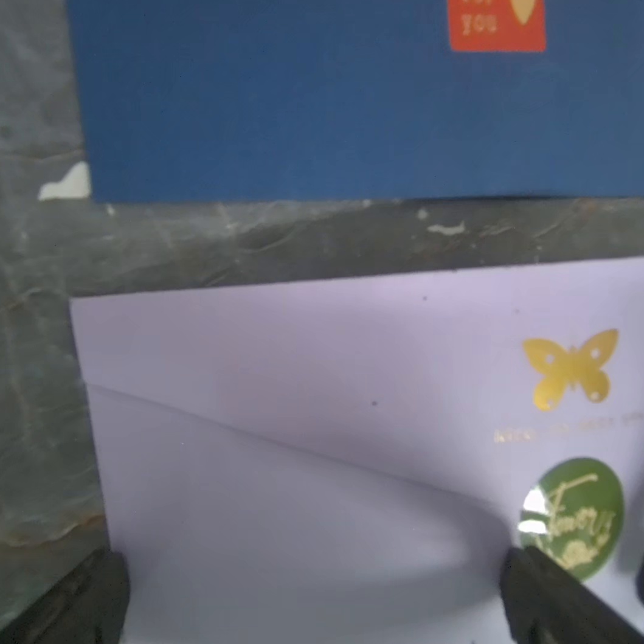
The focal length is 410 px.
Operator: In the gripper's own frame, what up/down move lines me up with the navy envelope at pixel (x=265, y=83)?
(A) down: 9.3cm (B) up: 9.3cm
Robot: (B) up: 9.3cm
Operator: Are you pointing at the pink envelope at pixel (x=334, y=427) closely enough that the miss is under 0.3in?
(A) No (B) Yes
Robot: (A) No
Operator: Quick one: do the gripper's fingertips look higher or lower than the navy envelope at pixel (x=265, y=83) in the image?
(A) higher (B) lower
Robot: (B) lower
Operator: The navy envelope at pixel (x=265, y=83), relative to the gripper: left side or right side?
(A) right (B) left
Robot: (B) left
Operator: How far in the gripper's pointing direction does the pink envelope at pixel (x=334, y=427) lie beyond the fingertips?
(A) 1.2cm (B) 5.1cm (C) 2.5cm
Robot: (C) 2.5cm
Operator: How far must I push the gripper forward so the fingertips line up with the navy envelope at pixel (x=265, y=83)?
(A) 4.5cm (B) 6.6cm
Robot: (A) 4.5cm
